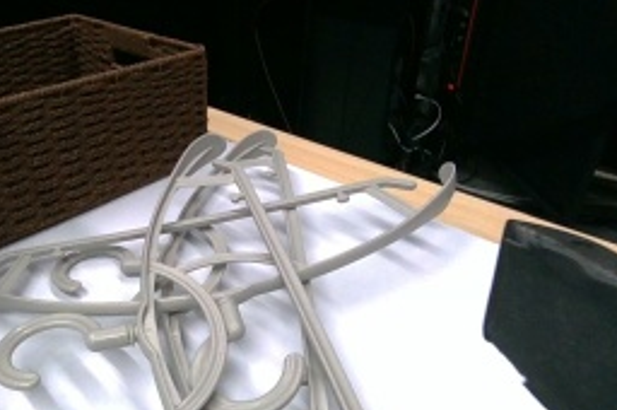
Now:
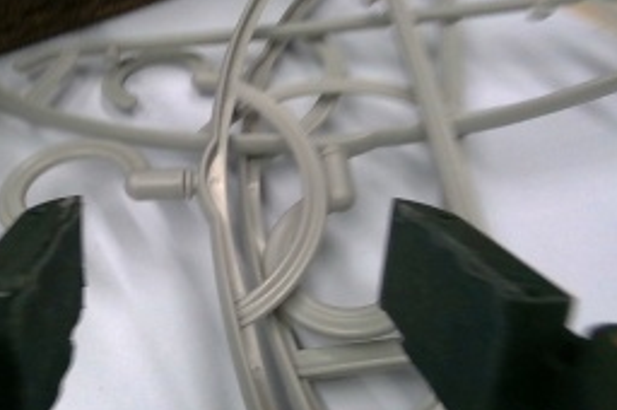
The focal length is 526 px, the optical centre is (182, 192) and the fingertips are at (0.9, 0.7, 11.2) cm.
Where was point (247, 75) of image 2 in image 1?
[160, 258]
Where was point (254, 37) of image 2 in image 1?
[162, 231]
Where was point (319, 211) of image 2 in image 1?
[222, 340]
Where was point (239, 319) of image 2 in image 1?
out of view
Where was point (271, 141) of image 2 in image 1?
[183, 300]
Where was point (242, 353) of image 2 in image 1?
out of view
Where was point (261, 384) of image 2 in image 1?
out of view
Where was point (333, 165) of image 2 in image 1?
[227, 309]
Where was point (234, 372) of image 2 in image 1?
out of view
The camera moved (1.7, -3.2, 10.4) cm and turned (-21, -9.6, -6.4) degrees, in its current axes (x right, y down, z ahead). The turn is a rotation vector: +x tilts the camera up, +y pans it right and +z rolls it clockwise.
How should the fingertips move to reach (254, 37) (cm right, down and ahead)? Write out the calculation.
Same point in image 1: (162, 231)
Lens distortion: small
With the camera's turn undone = (162, 231) rotated by (21, 9.6, 6.4) degrees = (259, 36)
Disparity in x = 259 - 254 = 5 px, too small to triangulate
Depth ≈ 32.7 cm
Right of the camera = (x - centre x) × depth / focal length = (254 - 182) × 32.7 / 526 = 4.5 cm
Down from the camera = (y - centre y) × depth / focal length = (37 - 192) × 32.7 / 526 = -9.6 cm
From the fingertips = (right, down, depth) - fingertips = (4.5, -9.6, 32.7) - (0.9, 0.7, 11.2) = (3.6, -10.3, 21.5) cm
Would closing now pinch that exact spot? no
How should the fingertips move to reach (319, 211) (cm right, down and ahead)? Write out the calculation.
Same point in image 1: (222, 340)
Lens distortion: small
With the camera's turn undone = (222, 340) rotated by (21, 9.6, 6.4) degrees = (304, 153)
Disparity in y = 153 - 211 = -58 px
Pixels from centre = 153 - 192 = -39 px
Depth = (focal length × move down - pixels from centre × move ahead) / disparity = (526 × (-3.2) - (-39) × 10.4) / (-58) = (-1683.2 - (-405.6)) / (-58) = -1277.6 / (-58) = 22.0 cm
Right of the camera = (x - centre x) × depth / focal length = (319 - 182) × 22.0 / 526 = 5.7 cm
Down from the camera = (y - centre y) × depth / focal length = (211 - 192) × 22.0 / 526 = 0.8 cm
From the fingertips = (right, down, depth) - fingertips = (5.7, 0.8, 22.0) - (0.9, 0.7, 11.2) = (4.8, 0.1, 10.8) cm
Would closing now pinch that exact spot? no
